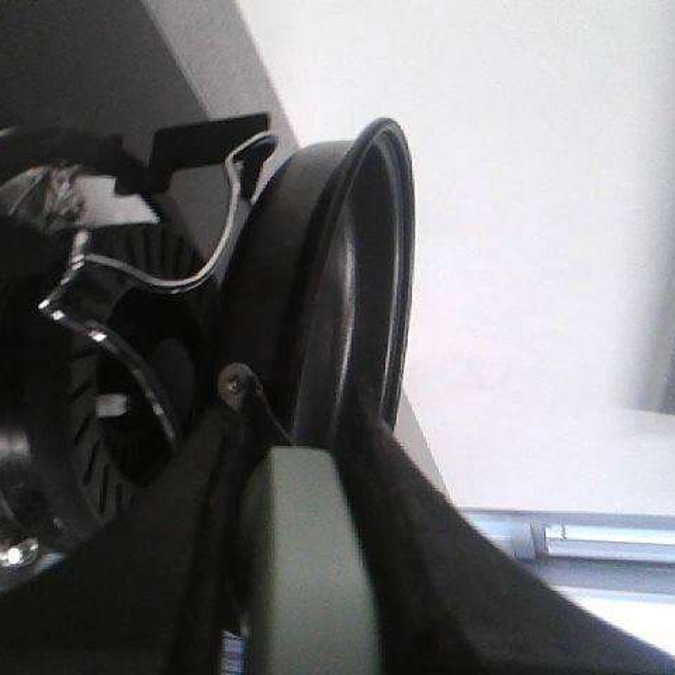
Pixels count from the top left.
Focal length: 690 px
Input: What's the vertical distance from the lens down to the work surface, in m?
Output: 0.153
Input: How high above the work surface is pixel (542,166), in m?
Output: 0.157
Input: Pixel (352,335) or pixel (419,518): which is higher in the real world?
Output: pixel (419,518)
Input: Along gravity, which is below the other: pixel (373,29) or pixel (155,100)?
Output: pixel (155,100)
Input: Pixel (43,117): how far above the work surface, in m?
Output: 0.000
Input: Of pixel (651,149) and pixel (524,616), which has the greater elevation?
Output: pixel (651,149)
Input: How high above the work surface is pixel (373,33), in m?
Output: 0.075
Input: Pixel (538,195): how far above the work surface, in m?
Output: 0.151
